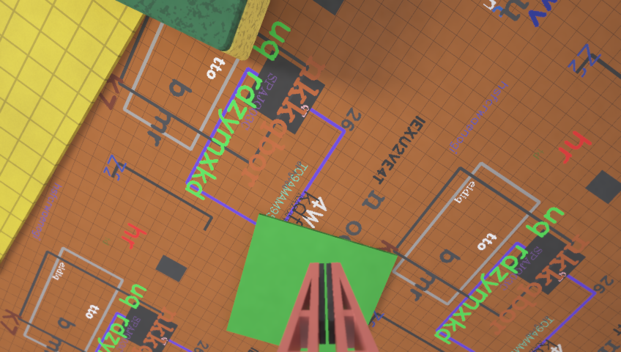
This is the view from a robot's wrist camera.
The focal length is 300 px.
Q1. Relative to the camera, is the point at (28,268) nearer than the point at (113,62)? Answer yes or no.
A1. no

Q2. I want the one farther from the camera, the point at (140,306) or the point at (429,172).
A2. point at (140,306)

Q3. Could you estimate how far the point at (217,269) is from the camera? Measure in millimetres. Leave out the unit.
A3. 195

